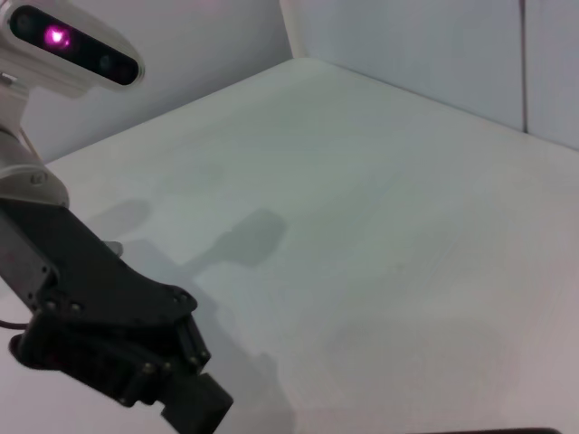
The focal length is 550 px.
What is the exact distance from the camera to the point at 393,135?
555mm

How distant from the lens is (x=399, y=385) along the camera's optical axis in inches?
12.76

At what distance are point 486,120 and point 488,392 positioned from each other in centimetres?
30.1

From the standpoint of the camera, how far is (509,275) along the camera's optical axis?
373 millimetres

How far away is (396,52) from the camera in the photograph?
598 millimetres

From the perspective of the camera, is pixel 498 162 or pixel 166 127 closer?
pixel 498 162

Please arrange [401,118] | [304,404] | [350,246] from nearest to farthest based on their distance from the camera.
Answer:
[304,404] → [350,246] → [401,118]

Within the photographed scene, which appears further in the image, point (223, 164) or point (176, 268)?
point (223, 164)

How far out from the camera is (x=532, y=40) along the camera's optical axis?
0.44m

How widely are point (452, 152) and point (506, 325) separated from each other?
205 mm

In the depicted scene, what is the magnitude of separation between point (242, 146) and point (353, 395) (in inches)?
14.19

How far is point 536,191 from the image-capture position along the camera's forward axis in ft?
1.42

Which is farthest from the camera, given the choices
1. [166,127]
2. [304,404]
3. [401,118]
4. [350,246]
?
[166,127]

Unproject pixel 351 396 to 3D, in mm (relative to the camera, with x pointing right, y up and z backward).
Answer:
(33, -105, -326)

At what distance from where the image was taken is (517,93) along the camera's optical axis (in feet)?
1.58

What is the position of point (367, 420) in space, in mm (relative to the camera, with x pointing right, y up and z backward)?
(41, -114, -311)

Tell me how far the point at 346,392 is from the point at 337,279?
0.320 ft

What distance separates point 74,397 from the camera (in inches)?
14.85

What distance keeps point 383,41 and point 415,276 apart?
1.057 feet

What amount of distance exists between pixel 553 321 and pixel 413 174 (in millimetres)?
190

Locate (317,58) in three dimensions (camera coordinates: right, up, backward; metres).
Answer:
(0.030, 0.224, -0.768)

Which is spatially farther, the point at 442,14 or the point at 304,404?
the point at 442,14

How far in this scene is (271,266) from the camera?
436mm
